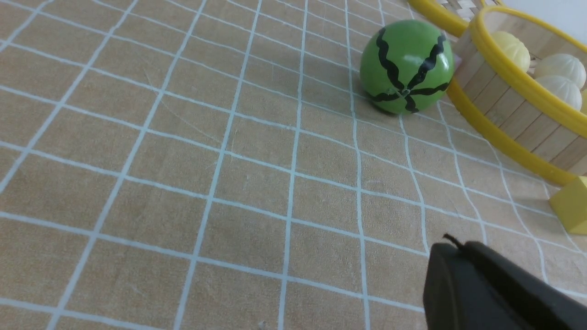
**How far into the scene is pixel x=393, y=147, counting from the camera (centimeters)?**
33.2 cm.

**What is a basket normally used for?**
A basket is normally used for holding or carrying things.

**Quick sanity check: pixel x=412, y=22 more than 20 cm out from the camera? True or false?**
True.

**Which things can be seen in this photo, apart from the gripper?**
A green and black striped ball-like object, a yellow-rimmed basket with pale items in it, a yellow block, and a surface with a grid of lines.

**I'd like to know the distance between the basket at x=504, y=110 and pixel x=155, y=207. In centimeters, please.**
32.1 cm.

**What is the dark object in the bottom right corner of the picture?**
It is part of the robot's or hand-held device's gripper.

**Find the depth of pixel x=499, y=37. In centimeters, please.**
42.4 cm.

